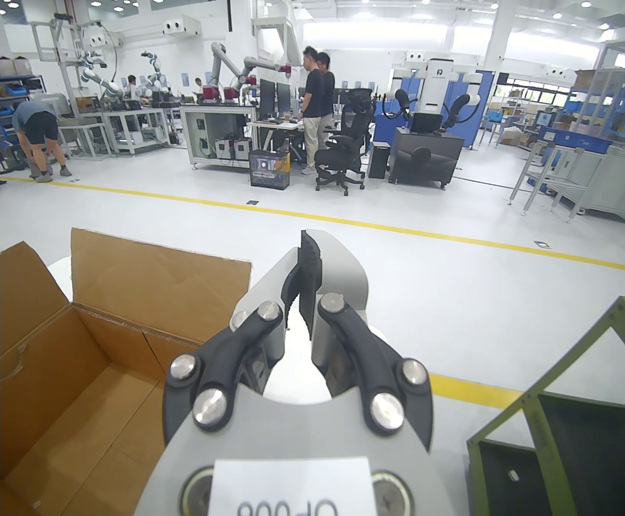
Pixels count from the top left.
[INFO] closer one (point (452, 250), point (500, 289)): Point (500, 289).
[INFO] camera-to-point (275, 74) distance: 3.07m.
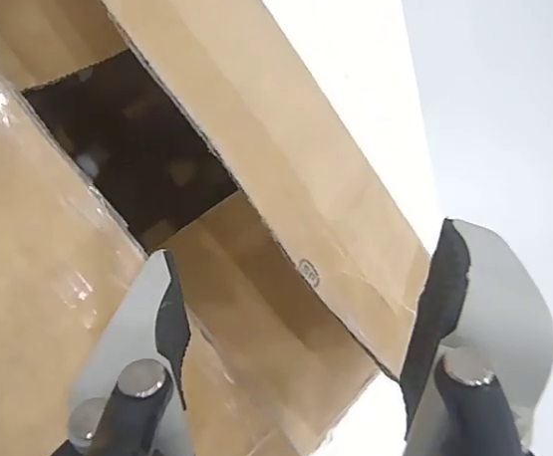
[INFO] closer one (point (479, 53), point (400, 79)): Point (400, 79).
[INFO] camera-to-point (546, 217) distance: 1.54m.
